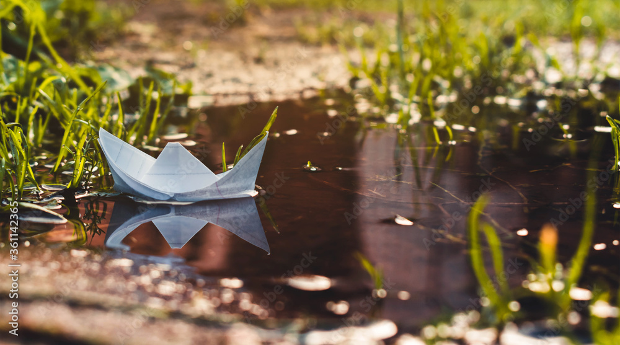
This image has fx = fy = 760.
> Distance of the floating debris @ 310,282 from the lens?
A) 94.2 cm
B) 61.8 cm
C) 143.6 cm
B
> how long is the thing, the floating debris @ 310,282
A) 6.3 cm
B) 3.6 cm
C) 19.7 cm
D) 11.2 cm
B
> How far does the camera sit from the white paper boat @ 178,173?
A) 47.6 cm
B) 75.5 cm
B
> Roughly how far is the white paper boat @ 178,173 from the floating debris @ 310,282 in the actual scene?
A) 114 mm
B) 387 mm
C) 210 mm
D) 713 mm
C
